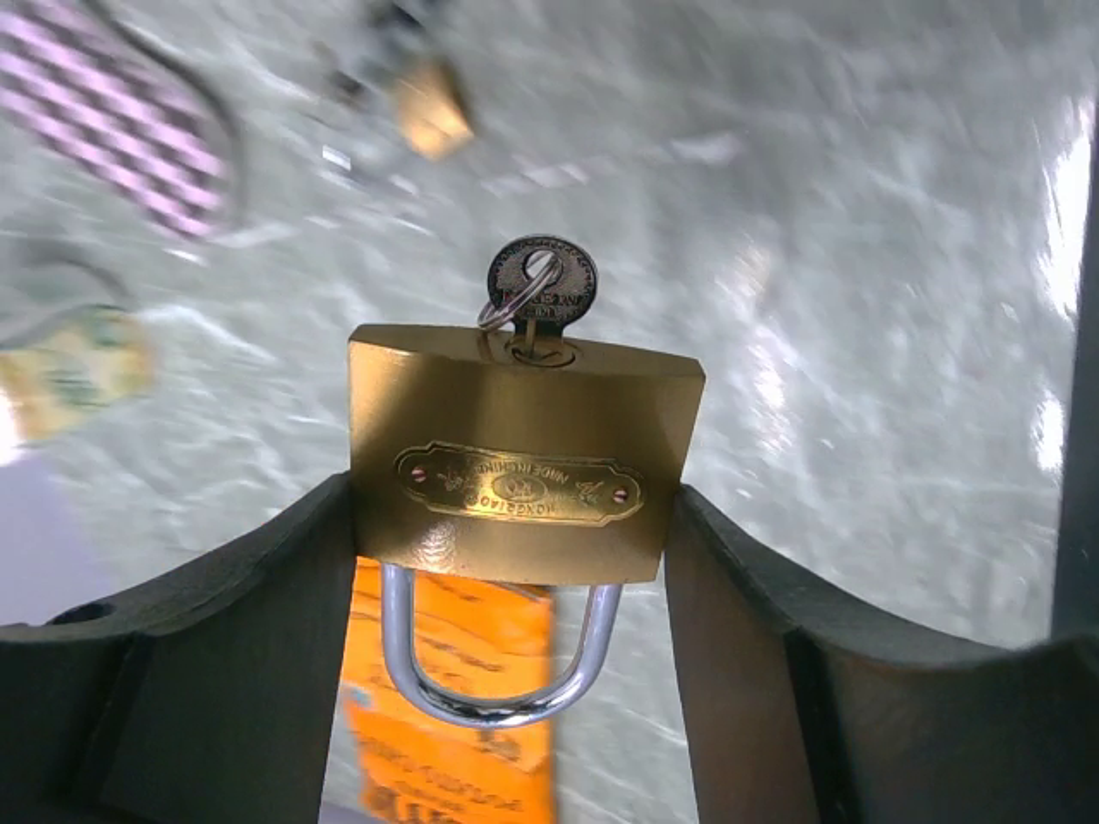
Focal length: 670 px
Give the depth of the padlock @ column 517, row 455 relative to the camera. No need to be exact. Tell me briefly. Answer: That's 5in.
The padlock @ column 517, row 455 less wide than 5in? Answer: Yes
